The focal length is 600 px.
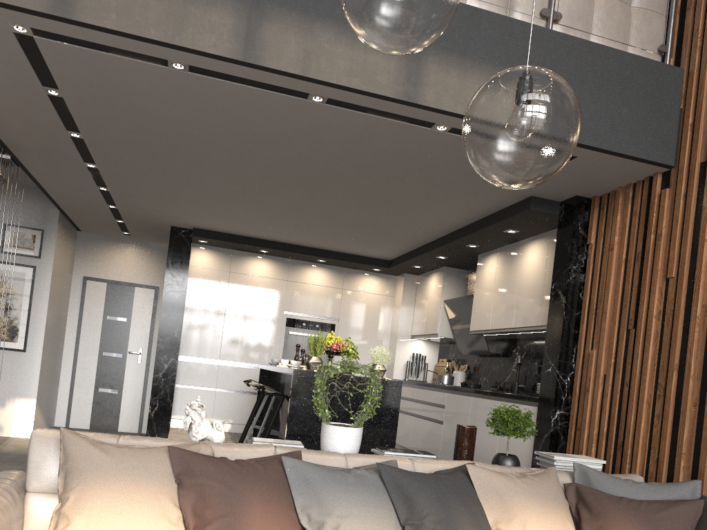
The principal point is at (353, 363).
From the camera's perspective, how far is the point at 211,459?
2318 millimetres

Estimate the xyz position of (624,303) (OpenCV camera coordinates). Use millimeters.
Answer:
(1778, -390, 3965)

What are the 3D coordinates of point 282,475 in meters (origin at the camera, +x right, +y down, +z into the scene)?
(-0.29, 0.45, 2.41)

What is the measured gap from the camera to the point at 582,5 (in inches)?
141

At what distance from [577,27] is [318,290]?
482 centimetres

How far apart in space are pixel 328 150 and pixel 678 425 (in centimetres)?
277

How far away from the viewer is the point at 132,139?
14.1 feet

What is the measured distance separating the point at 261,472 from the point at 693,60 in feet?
11.5

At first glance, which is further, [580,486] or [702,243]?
[702,243]

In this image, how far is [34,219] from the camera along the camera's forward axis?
6.91 m

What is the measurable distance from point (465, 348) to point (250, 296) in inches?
110

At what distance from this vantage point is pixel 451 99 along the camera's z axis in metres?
3.28

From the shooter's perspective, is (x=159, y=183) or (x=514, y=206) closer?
(x=514, y=206)

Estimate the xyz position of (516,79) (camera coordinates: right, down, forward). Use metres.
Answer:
(0.31, -0.54, 1.16)

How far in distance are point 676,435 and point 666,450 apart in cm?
11

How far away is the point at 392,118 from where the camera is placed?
136 inches

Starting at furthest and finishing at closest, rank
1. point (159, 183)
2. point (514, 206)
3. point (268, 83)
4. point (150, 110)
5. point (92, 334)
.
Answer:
point (92, 334), point (159, 183), point (514, 206), point (150, 110), point (268, 83)

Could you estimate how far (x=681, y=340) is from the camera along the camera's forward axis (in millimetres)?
3491

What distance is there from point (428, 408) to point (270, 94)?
4.08 m

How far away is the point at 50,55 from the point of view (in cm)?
316

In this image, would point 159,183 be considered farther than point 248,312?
No

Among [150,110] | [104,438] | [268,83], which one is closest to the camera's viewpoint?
[104,438]

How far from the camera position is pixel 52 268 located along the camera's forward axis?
6989 mm
